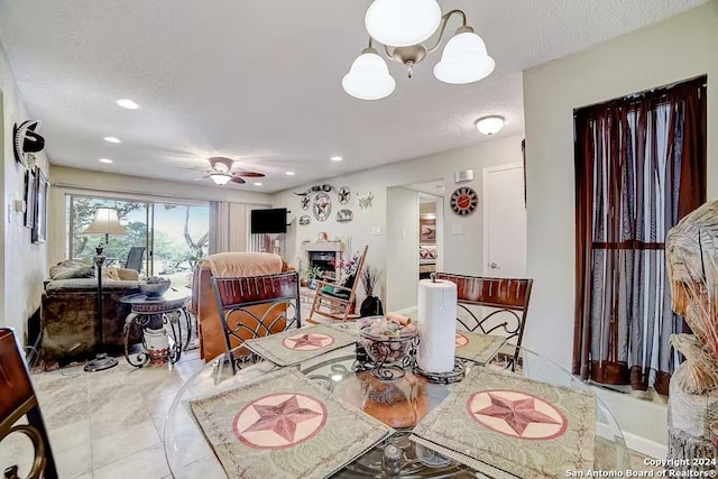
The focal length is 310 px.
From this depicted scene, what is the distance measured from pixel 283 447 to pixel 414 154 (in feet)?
13.3

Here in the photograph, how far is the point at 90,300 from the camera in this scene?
287 cm

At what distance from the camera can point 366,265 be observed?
5.13m

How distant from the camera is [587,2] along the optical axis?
153 centimetres

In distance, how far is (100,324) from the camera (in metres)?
2.88

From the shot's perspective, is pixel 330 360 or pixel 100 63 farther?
pixel 100 63

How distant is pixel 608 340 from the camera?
72.7 inches

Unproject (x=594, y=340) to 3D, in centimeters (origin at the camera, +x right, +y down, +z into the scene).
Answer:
(142, 61, 190)

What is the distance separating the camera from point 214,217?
6797mm

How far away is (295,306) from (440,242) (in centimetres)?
485

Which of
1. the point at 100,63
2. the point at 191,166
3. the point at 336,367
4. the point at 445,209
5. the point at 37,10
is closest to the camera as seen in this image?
the point at 336,367

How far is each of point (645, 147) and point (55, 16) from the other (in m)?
3.22

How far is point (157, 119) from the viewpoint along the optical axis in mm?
3016

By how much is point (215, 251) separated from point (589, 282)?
21.7 ft

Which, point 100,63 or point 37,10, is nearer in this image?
point 37,10

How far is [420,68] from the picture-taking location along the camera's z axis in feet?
7.07

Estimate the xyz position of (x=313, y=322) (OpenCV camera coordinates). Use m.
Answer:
(-0.63, 1.15, 4.36)

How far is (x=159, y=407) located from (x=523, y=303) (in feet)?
7.86

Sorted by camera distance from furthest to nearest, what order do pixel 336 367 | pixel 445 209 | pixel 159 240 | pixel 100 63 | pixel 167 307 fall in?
pixel 159 240 > pixel 445 209 > pixel 167 307 > pixel 100 63 > pixel 336 367

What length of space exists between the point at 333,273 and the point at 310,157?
2.36 m

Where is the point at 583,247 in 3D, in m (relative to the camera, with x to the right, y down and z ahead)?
(1.37, 0.05, 1.92)

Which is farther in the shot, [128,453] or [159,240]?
[159,240]

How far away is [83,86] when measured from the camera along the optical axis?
2383mm
